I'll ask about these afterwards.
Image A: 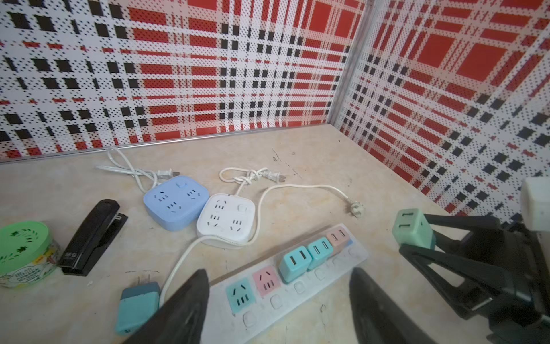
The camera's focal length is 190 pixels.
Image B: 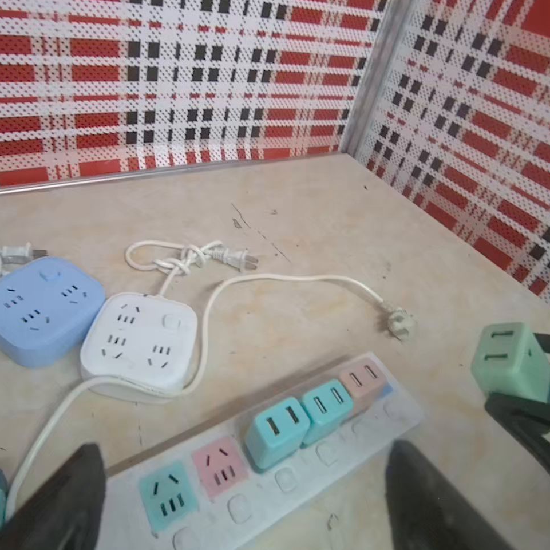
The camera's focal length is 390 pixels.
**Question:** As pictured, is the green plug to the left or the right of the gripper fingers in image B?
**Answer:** right

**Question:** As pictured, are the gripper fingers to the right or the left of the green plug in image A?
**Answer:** left

